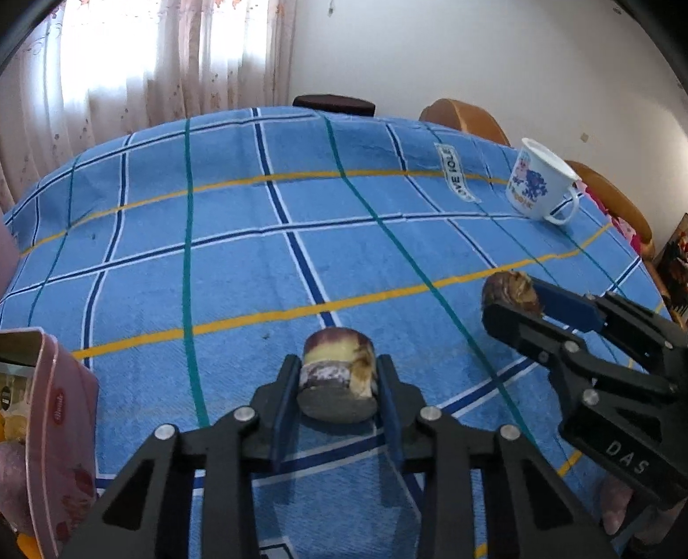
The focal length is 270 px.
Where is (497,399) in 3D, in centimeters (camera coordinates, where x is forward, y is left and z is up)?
(12.6, -8.9, -6.8)

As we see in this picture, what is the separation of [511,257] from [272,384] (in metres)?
0.238

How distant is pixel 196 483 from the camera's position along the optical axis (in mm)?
77

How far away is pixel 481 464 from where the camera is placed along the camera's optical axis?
6.0cm

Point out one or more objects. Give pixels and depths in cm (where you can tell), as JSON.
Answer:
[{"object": "blue checked tablecloth", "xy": [240, 267], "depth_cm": 16.8}, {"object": "pink tin", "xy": [59, 439]}, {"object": "purple fruit", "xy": [11, 483]}]

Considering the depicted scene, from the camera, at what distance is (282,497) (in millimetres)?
83

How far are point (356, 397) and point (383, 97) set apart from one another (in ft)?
8.105

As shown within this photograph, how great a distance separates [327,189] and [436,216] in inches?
4.31

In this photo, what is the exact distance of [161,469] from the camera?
4.4cm

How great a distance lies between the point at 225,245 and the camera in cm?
18.1

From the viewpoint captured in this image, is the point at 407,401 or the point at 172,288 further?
the point at 172,288

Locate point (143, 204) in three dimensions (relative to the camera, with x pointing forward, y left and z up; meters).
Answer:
(0.201, 0.194, 0.077)

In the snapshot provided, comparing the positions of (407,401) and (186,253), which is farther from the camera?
(186,253)

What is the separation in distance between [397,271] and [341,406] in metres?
0.112

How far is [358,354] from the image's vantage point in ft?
0.340

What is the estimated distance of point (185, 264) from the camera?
164 millimetres

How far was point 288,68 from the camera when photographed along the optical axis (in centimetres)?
169.2

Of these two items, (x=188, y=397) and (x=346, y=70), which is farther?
(x=346, y=70)
